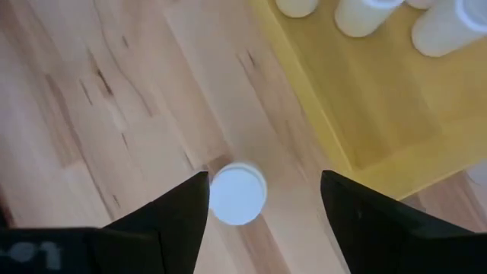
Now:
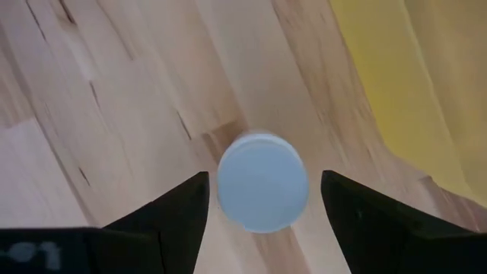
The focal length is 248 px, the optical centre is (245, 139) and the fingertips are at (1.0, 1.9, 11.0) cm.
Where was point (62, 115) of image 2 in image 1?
[102, 157]
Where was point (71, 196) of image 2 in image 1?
[106, 216]
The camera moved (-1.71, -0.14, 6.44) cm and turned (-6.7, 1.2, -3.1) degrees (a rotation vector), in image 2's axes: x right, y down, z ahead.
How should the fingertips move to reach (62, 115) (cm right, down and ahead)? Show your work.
Match in image 1: (102, 157)
Lens distortion: small
Corrected for the turn = (102, 157) rotated by (6.7, -1.2, 3.1) degrees = (95, 120)
Parallax in x = 95 - 62 = 33 px
Pixels from centre = 95 - 245 = -150 px
Depth = (focal length * move right - pixels from centre * move ahead) / parallax = (248 * (-1.71) - (-150) * 6.44) / 33 = (-424.08 - (-966)) / 33 = 541.92 / 33 = 16.4 cm
Right of the camera ≈ -12.3 cm
Down from the camera ≈ -1.6 cm
From the fingertips = (right, down, depth) - fingertips = (-12.3, -1.6, 16.4) - (1.0, 1.9, 11.0) = (-13.3, -3.5, 5.4) cm
Would the fingertips close on that exact spot? no
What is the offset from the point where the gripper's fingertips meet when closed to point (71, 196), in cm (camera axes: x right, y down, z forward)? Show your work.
Match in image 1: (106, 216)
Lens distortion: small
Corrected for the turn = (106, 216) rotated by (6.7, -1.2, 3.1) degrees = (100, 178)
Parallax in x = 100 - 71 = 29 px
Pixels from centre = 100 - 245 = -145 px
Depth = (focal length * move right - pixels from centre * move ahead) / parallax = (248 * (-1.71) - (-145) * 6.44) / 29 = (-424.08 - (-933.8)) / 29 = 509.72 / 29 = 17.6 cm
Right of the camera ≈ -12.6 cm
Down from the camera ≈ 4.1 cm
From the fingertips = (right, down, depth) - fingertips = (-12.6, 4.1, 17.6) - (1.0, 1.9, 11.0) = (-13.6, 2.2, 6.6) cm
Would the fingertips close on that exact spot? no
